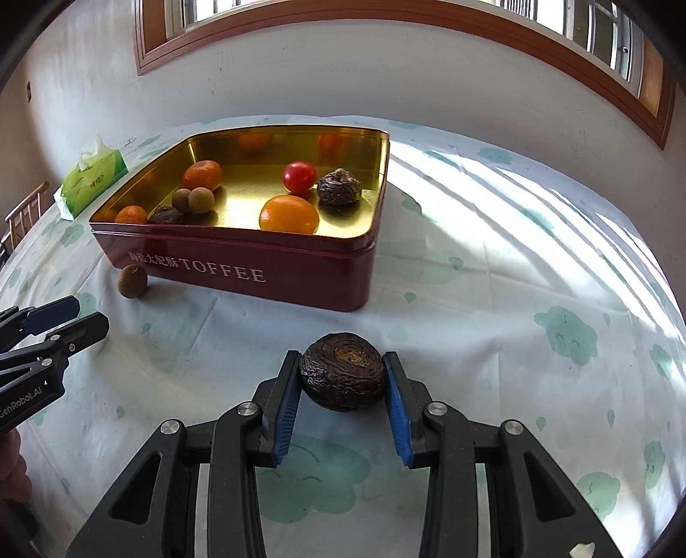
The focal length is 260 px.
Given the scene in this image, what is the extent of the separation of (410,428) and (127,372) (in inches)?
6.30

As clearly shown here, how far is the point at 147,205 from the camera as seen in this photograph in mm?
211

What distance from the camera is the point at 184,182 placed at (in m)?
0.22

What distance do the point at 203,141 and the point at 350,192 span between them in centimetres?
20.8

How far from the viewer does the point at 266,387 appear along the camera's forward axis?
0.295ft

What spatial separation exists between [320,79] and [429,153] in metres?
0.36

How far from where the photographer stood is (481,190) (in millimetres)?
249

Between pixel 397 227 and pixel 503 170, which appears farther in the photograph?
pixel 503 170

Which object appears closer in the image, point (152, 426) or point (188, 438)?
point (188, 438)

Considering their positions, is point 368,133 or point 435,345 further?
point 368,133

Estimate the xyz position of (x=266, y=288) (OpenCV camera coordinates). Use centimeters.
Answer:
(-4.3, -0.2, 14.6)

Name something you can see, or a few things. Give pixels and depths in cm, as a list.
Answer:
- wrinkled dark fruit [341, 371]: 10.2 cm

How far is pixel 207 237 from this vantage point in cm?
12.4

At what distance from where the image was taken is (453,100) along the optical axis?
1.333ft

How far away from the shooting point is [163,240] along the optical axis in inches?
5.16

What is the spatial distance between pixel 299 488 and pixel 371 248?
11.5 cm

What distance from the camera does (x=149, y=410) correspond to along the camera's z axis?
10.5 centimetres

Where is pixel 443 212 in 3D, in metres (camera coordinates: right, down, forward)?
(0.091, -0.070, 0.216)
